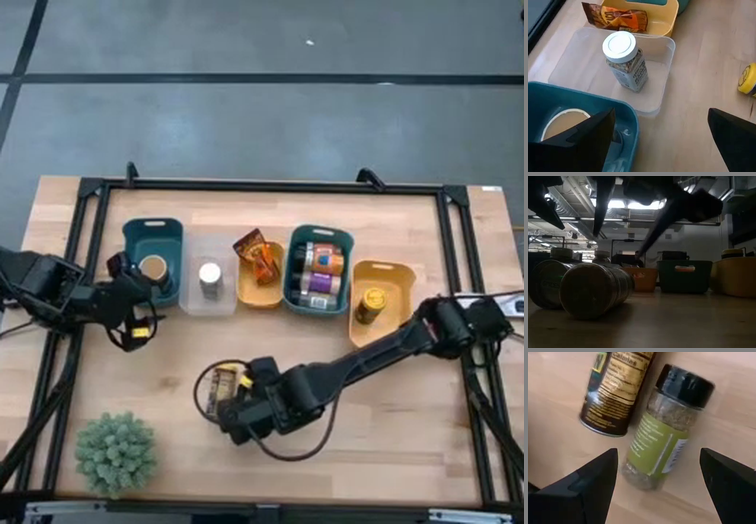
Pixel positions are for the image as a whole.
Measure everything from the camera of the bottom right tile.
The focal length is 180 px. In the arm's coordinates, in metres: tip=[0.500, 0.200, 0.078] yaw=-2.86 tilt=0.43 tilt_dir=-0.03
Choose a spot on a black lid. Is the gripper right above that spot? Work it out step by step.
Black lid: pixel (685, 386)
Where the gripper would land: (675, 441)
Error right in the image ≈ 0.006 m
Error up in the image ≈ 0.042 m
Image right, in the arm's axes = (cos(yaw), sin(yaw)) = (cos(-2.86), sin(-2.86)) = (-0.961, -0.278)
Image up, in the arm's axes = (-sin(yaw), cos(yaw)) = (0.278, -0.961)
Move = error right * image right + error up * image up = 0.006 * (-0.961, -0.278) + 0.042 * (0.278, -0.961) = (0.006, -0.042) m
New position = tip + move = (0.500, 0.200) + (0.006, -0.042) = (0.506, 0.158) m
Distance to move = sqrt(0.006^2 + (-0.042)^2) = 0.042 m
Lined up (within 0.02 m)? 0.042 >= 0.02, so no
